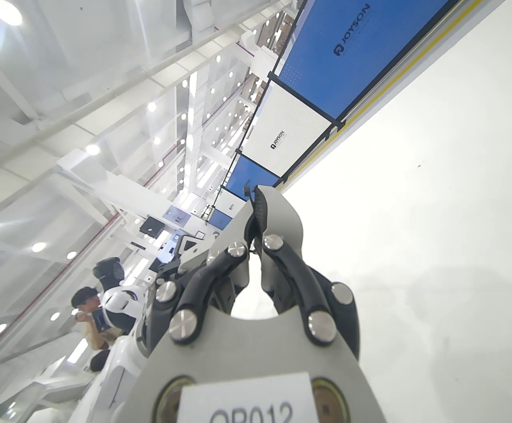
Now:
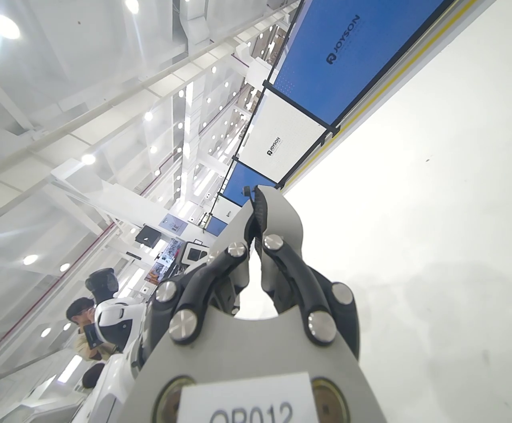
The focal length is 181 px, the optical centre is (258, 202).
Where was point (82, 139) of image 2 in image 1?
[86, 129]
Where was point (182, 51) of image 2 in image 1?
[186, 38]
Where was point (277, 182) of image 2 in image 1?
[279, 176]
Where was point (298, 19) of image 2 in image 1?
[306, 5]
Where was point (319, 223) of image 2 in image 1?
[318, 220]
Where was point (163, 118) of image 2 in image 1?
[167, 109]
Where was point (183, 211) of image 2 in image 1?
[186, 203]
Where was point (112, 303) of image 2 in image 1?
[118, 291]
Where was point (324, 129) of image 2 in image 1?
[329, 123]
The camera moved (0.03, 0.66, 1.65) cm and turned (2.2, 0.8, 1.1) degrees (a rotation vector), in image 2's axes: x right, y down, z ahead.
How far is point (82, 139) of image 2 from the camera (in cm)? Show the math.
Same point in image 1: (86, 129)
Lens distortion: too large to triangulate
Depth ≈ 446.8 cm
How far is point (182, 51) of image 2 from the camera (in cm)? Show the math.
Same point in image 1: (186, 38)
Lens distortion: small
Without the rotation = (186, 38) rotated by (-2.2, -0.8, -1.1) degrees = (182, 51)
Shift in x = 182 − 182 = 0 px, too small to triangulate
Depth ≈ 656.7 cm
